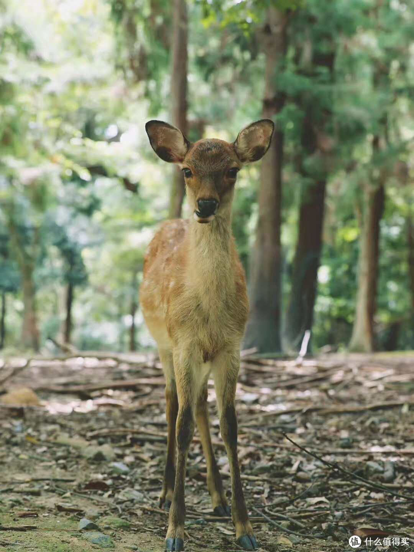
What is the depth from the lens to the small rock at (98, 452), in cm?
537.5
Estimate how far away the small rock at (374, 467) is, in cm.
483.6
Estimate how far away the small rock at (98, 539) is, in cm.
346.1
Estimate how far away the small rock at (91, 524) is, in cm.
372.1
